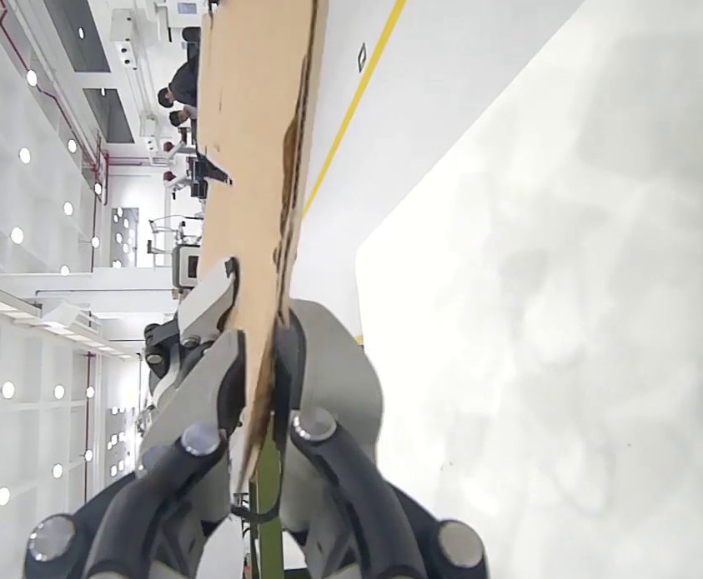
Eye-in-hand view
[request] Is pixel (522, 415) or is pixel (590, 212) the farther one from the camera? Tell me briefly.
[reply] Pixel (522, 415) is more distant.
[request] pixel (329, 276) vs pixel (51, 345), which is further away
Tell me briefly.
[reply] Pixel (51, 345) is more distant.
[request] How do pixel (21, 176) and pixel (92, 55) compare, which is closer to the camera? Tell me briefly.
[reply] Pixel (21, 176) is closest.
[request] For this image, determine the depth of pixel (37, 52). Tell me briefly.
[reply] Pixel (37, 52) sits about 5.33 meters away.
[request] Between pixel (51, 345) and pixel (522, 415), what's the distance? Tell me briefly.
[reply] My estimate is 7.37 meters.
